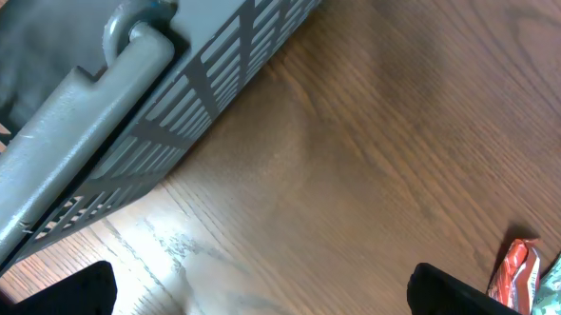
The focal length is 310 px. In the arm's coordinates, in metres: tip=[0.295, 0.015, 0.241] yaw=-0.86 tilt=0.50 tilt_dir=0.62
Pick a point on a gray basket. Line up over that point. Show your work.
Gray basket: at (15, 101)
Spot straight below the gripper: (247, 211)
Offset right in the picture ≈ -0.249 m
Offset up in the picture ≈ 0.117 m
Picture right, in the arm's axes = (cos(yaw), sin(yaw)) = (cos(-0.86), sin(-0.86)) = (0.652, -0.758)
Picture up, in the arm's axes = (-sin(yaw), cos(yaw)) = (0.758, 0.652)
Move = offset right × picture right + offset up × picture up = -0.249 × (0.652, -0.758) + 0.117 × (0.758, 0.652) = (-0.074, 0.265) m
Target = tip + move = (0.295, 0.015) + (-0.074, 0.265) = (0.221, 0.280) m
Distance to move = √((-0.074)² + 0.265²) = 0.275 m
Already lined up (within 0.02 m)? 0.275 ≥ 0.02, so no
